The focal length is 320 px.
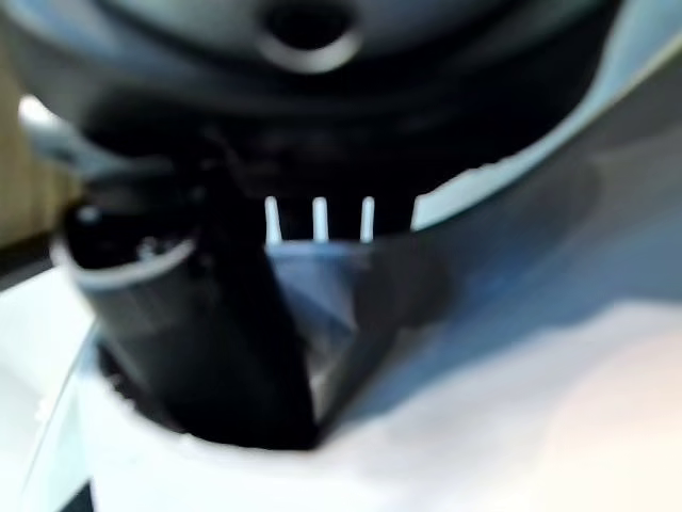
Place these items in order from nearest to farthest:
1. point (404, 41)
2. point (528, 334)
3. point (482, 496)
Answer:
point (404, 41) → point (482, 496) → point (528, 334)

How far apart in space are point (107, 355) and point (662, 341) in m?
0.120

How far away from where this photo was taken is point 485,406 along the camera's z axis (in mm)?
74

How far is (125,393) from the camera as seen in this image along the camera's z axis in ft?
0.211

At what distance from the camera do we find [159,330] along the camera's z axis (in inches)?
2.16

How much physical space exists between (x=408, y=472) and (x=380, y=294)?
1.77 inches

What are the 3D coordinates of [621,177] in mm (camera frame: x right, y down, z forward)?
(88, -27, 100)

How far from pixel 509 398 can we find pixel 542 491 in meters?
0.018

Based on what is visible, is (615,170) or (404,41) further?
(615,170)

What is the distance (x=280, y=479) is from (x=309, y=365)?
1.19 inches

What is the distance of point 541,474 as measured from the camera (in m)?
0.064

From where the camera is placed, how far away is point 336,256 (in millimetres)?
93

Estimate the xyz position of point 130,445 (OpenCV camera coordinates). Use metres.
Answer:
(-0.043, 0.037, 0.065)

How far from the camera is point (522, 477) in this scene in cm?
6.4

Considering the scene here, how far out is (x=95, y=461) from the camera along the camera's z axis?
6.7cm

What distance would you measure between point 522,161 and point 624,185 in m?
0.030

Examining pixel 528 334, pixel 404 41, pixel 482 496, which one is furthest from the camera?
pixel 528 334

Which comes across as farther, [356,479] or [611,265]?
[611,265]

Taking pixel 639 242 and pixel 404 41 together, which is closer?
pixel 404 41

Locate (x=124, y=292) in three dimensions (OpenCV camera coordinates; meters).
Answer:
(-0.034, 0.004, 0.050)

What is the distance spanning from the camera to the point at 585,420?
0.068 metres

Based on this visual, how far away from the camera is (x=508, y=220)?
0.342 feet
